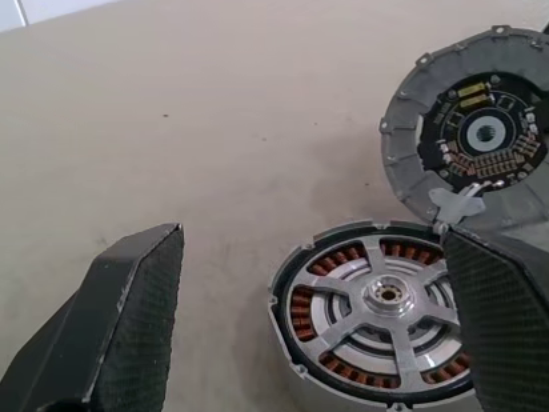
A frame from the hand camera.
Prompt: What's the depth of point x=85, y=203 in this frame?
Options: 16.0 centimeters | 28.7 centimeters
Response: 28.7 centimeters

Prompt: what is distance of point x=407, y=407 to the camera
Options: 25.9 centimeters | 41.7 centimeters | 16.1 centimeters | 10.0 centimeters
Response: 16.1 centimeters

Prompt: what is distance between point x=85, y=203 and point x=321, y=162
Options: 13.5 centimeters | 25.9 centimeters
Response: 13.5 centimeters

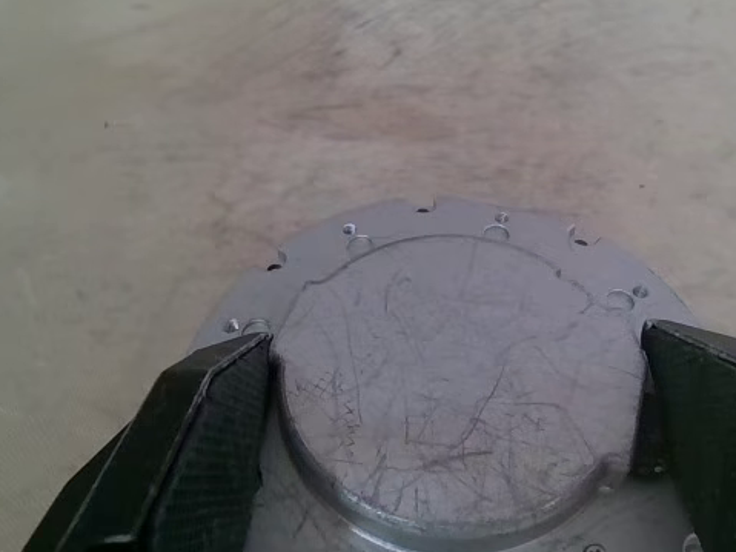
Prompt: What's the depth of point x=704, y=14 in this frame?
Options: 11.3 centimeters | 20.4 centimeters
Response: 20.4 centimeters

Prompt: what is distance of point x=589, y=546 to the camera
Options: 8.0 centimeters | 16.6 centimeters | 3.9 centimeters | 34.2 centimeters
Response: 8.0 centimeters

Prompt: what is distance between point x=704, y=14 and point x=589, y=546
Options: 19.9 centimeters | 9.4 centimeters
Response: 19.9 centimeters

